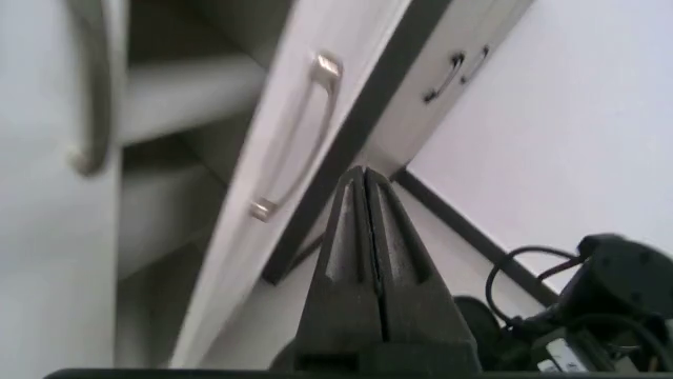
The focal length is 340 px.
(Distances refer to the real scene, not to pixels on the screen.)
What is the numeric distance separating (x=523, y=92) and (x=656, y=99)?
0.804 ft

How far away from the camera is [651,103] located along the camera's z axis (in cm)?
69.7

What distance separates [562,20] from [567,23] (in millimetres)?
13

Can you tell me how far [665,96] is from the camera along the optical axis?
68.1 cm

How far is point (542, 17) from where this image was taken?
0.73m

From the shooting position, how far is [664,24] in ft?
2.12

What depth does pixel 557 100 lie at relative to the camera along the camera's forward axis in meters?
0.77

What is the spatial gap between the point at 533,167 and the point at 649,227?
0.28 metres

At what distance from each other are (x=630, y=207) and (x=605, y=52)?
0.36 m

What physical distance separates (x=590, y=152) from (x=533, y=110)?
158 mm

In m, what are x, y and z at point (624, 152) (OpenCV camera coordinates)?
(0.642, -0.093, 0.750)

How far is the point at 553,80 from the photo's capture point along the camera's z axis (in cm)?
76.5

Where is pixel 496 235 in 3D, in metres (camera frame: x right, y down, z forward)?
(0.463, 0.117, 0.972)

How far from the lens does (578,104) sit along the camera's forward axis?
0.76 m

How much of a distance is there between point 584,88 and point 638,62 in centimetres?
9.6

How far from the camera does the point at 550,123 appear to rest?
79.8 centimetres

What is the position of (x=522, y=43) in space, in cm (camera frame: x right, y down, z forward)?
(42.7, -34.1, 77.1)

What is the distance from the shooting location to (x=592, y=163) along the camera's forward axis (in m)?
0.79
